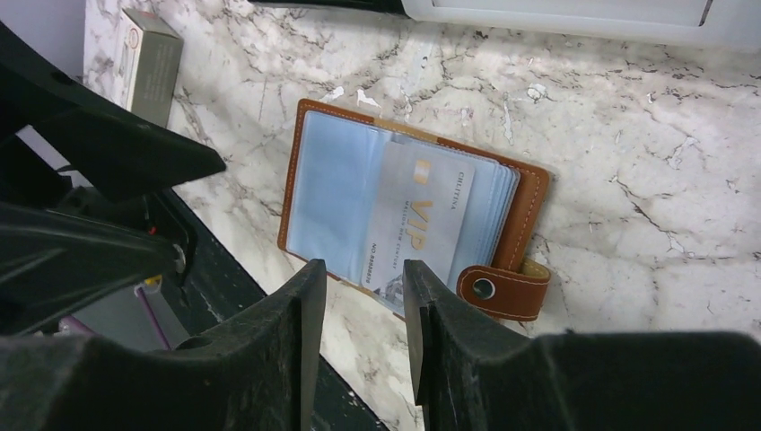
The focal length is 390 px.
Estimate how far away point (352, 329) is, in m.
0.257
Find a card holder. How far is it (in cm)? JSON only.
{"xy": [328, 201], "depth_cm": 24.1}
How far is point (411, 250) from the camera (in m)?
0.202
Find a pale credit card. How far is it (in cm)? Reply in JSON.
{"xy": [426, 179], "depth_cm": 19.1}
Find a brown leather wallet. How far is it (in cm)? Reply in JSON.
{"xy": [519, 277], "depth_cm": 16.3}
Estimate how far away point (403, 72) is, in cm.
20.8
